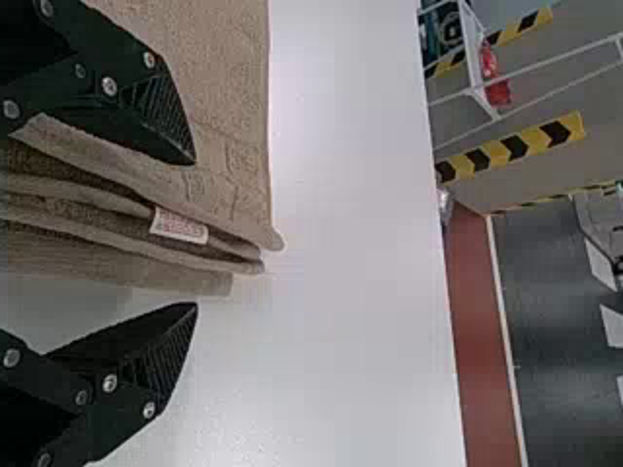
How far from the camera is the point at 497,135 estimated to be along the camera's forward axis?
78.57 inches

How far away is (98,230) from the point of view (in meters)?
0.191

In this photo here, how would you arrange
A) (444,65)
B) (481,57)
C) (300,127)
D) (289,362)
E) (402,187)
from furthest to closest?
1. (444,65)
2. (481,57)
3. (402,187)
4. (300,127)
5. (289,362)

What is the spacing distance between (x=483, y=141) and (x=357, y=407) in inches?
79.78

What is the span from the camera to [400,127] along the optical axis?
1.436ft

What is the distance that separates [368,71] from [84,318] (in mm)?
342

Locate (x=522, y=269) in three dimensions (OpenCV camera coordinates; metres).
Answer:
(1.718, 0.293, 3.295)

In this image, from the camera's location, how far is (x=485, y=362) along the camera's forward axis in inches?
95.86

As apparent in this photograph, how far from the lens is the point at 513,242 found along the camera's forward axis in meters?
3.288

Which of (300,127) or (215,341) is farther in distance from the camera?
(300,127)

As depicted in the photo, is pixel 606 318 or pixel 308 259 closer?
pixel 308 259

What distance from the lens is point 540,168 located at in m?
2.094

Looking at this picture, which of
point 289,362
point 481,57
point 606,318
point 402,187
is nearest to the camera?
point 289,362

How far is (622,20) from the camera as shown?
1.707m

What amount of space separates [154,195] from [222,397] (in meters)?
0.110

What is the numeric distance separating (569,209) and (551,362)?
9.609 feet

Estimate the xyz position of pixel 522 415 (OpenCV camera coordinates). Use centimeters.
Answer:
(137.6, 118.8, 263.2)

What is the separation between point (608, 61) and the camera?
1.704 meters

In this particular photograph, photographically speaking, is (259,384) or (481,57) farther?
(481,57)

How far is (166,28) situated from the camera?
0.252 m

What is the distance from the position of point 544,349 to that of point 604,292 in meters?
3.564

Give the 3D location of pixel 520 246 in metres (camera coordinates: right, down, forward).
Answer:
(1.761, 0.106, 3.410)

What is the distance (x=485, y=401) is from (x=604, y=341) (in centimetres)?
386.7
